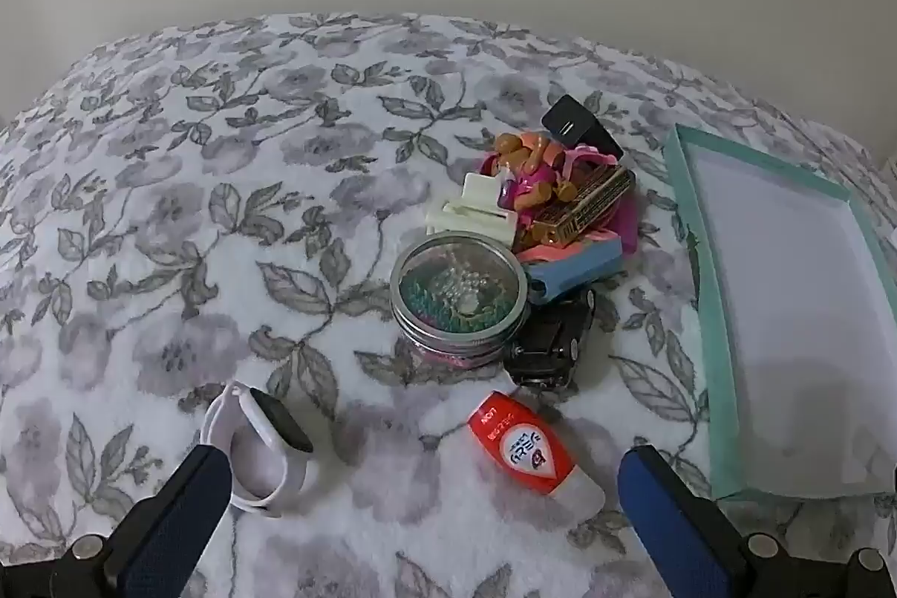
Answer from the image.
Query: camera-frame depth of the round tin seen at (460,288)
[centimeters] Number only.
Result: 23.1
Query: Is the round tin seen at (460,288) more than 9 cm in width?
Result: No.
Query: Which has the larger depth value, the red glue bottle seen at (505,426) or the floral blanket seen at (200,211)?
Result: floral blanket
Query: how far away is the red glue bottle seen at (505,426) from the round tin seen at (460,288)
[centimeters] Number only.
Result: 7.3
